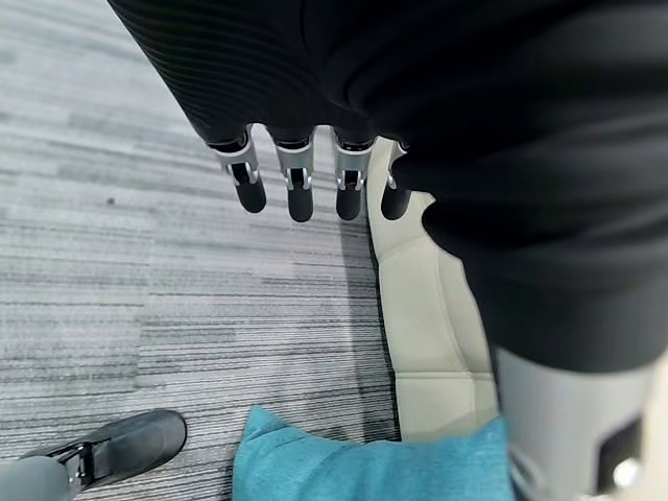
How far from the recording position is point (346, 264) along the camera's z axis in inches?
26.88

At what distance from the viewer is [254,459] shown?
437 millimetres

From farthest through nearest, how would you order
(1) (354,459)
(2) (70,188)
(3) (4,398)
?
(2) (70,188) > (3) (4,398) > (1) (354,459)

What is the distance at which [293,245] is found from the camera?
0.657 m

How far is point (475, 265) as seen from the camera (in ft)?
0.205

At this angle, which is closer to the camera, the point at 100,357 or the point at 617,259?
the point at 617,259

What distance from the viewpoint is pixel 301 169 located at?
0.164 meters

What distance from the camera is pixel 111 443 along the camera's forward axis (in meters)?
0.436

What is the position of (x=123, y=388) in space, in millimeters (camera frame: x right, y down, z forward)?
(-327, 180, 493)

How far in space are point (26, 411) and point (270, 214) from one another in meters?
0.475

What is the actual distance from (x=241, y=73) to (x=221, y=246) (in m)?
0.565

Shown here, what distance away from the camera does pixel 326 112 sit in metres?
0.098

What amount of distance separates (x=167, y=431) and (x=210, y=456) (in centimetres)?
7.7

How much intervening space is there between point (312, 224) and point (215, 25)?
0.622 m

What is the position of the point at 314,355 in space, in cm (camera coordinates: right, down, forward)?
(-4.9, 15.9, 60.0)

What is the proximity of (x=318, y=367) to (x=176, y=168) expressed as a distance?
46.8 cm

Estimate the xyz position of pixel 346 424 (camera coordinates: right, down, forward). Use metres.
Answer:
(0.008, 0.274, 0.579)

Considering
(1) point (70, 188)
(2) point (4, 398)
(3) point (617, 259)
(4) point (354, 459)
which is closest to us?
(3) point (617, 259)

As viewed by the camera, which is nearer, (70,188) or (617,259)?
(617,259)

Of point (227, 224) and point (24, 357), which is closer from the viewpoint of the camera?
point (24, 357)

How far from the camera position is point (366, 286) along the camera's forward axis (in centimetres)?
68.5

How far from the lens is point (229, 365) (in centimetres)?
54.9

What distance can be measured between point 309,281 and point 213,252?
18.6 centimetres
